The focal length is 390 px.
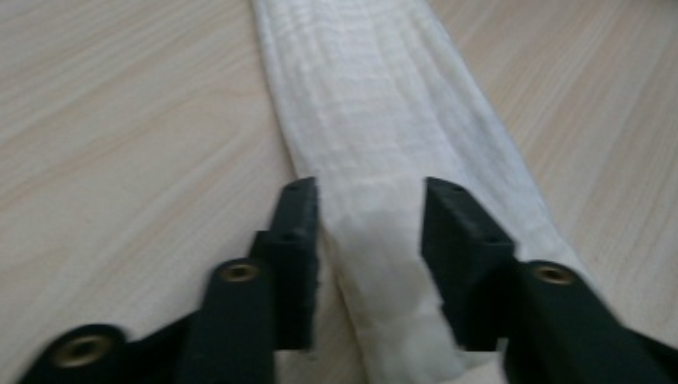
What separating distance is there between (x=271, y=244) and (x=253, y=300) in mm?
13

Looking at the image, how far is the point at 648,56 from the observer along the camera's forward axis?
0.658 feet

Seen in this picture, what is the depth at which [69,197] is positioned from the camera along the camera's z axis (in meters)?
0.136

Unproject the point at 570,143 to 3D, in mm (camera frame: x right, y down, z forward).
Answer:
(100, -21, 168)

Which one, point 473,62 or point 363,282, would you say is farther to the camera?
point 473,62

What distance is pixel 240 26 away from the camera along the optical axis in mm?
185

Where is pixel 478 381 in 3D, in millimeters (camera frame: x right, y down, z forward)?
(36, 48, 100)

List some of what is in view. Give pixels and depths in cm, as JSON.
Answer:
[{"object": "cloth", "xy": [388, 105], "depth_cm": 15.7}]

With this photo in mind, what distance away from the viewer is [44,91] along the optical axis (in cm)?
15.7

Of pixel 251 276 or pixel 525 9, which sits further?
pixel 525 9

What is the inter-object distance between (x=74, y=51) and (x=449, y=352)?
0.190 meters

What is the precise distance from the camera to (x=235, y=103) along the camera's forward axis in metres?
0.163

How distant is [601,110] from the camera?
0.179 metres

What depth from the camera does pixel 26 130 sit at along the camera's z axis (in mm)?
147

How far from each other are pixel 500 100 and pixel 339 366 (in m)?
0.133

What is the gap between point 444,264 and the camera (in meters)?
0.085

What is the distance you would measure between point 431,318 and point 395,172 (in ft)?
0.168

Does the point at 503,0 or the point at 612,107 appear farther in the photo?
the point at 503,0
